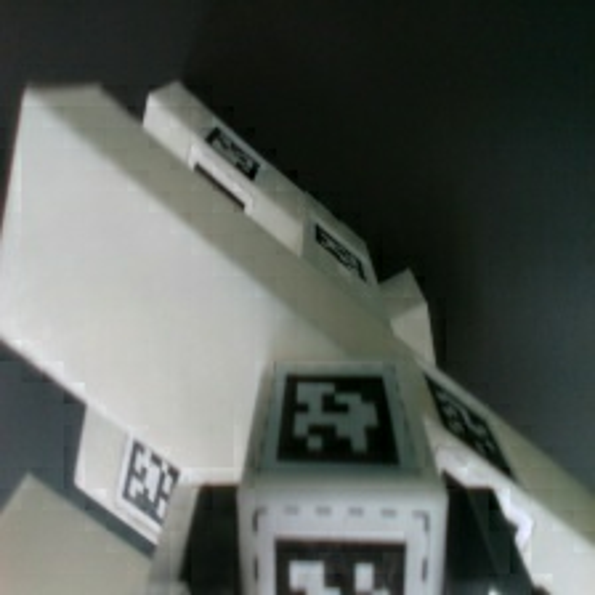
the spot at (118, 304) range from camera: 9 cm
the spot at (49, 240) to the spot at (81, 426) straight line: 13 cm
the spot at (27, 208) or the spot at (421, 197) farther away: the spot at (421, 197)
